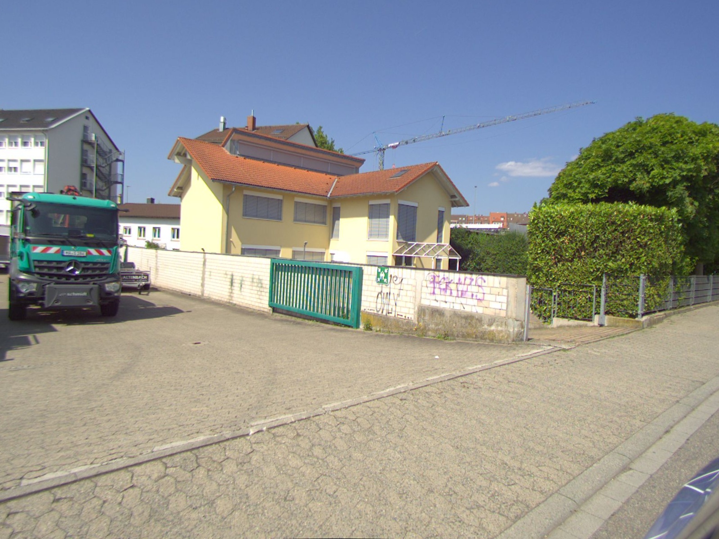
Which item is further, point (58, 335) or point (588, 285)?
point (588, 285)

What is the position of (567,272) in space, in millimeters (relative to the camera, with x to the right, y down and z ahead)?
(5291, 72, 11643)

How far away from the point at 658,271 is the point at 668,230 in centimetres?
101

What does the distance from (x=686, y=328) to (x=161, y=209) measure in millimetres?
56083

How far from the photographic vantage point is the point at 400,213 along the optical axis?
2788cm

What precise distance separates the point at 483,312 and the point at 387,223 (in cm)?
1961

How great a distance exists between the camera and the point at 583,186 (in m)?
13.1

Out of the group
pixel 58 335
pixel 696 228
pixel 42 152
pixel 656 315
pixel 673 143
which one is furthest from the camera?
pixel 42 152

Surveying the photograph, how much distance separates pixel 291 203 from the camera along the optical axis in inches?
1160

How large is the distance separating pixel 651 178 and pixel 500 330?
6.93m

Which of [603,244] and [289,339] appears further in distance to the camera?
[603,244]

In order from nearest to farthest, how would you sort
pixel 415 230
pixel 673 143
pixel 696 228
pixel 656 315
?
1. pixel 656 315
2. pixel 673 143
3. pixel 696 228
4. pixel 415 230

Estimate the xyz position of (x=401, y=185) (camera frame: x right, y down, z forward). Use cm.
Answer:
(245, -481, 2658)

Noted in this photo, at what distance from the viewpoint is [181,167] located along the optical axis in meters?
31.2

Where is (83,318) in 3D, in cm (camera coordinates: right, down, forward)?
(-753, 129, 1187)

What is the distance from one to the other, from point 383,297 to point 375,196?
18.6 m

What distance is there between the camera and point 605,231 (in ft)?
36.0

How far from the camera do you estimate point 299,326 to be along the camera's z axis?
11.5 m

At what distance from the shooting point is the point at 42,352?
7.15 metres

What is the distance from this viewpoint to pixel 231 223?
26598 mm

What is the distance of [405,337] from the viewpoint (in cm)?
954

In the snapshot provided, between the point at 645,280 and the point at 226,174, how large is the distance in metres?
22.0

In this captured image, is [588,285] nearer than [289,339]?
No
